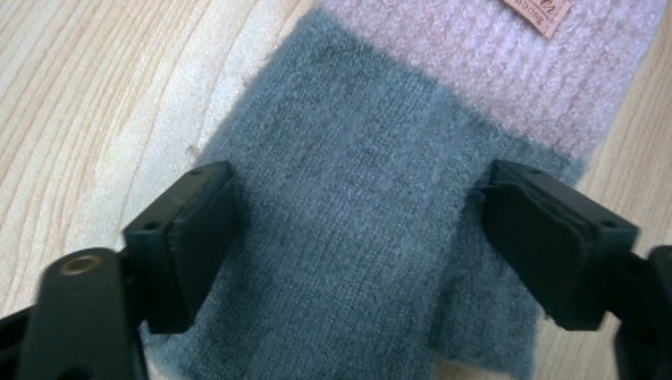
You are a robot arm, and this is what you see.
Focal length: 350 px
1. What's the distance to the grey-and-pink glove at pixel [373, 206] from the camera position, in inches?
3.5
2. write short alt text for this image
Black gripper fingers on either side of a grey and pink knitted item on a wood-grain surface.
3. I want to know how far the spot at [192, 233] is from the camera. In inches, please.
2.6
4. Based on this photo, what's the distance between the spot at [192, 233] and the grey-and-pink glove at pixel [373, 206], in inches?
1.7
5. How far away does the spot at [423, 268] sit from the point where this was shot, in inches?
3.4
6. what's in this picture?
A knitted item, probably a glove, with a blue-grey body and a pink ribbed end lies on a light wood-grain surface between two black gripper fingers.
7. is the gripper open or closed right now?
Open, fingers spread apart
